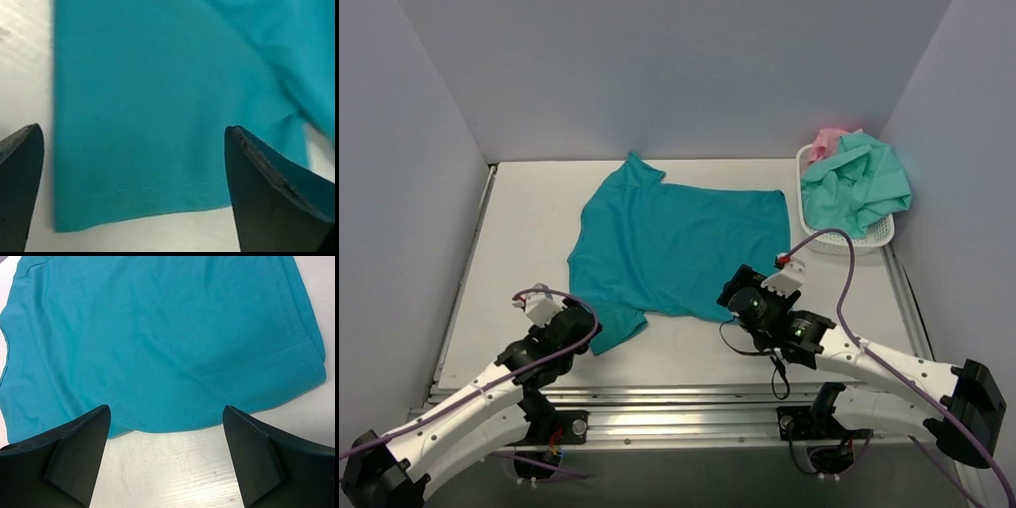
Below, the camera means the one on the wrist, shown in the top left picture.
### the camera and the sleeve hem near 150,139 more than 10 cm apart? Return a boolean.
True

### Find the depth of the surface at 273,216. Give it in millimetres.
The camera is 90 mm from the surface at 273,216.

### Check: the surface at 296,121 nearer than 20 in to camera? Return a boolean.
True

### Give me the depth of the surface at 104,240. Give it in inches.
Somewhere near 8.8 in.

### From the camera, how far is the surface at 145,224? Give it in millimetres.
It's roughly 233 mm from the lens.

